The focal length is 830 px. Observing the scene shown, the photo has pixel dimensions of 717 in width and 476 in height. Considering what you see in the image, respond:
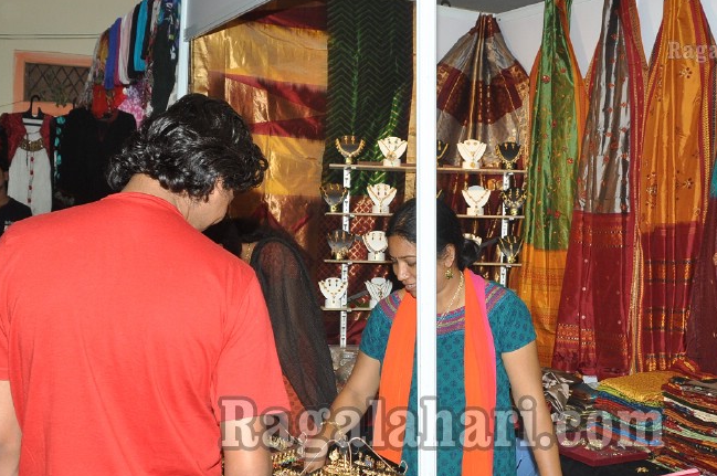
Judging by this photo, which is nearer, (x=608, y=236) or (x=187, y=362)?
(x=187, y=362)

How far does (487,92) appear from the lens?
4474 mm

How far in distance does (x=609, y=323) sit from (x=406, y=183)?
127cm

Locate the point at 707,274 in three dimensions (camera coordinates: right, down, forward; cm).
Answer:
(145, 15, 333)

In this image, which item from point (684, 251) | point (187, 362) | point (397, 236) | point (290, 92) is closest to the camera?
point (187, 362)

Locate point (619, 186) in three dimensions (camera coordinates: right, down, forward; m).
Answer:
(1.22, -0.24, 3.80)

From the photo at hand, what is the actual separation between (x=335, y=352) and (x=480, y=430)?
1717mm

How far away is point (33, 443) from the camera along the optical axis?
4.41 feet

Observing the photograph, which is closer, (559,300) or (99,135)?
(559,300)

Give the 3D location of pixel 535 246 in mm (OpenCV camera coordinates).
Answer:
(909, 45, 4202)

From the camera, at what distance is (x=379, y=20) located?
4.18 metres

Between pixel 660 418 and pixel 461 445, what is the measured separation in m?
1.09

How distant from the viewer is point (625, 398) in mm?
3222

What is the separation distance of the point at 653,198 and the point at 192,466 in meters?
2.84

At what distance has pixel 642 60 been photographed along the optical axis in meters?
3.78

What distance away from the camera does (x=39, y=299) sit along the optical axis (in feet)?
4.21

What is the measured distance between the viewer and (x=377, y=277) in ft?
13.8

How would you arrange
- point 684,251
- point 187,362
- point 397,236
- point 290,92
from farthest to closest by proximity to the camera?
point 290,92
point 684,251
point 397,236
point 187,362

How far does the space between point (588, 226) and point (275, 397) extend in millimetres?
2846

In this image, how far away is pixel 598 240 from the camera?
388cm

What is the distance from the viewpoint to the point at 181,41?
12.0 feet

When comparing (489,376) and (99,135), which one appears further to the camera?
(99,135)

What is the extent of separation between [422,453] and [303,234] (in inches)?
91.1
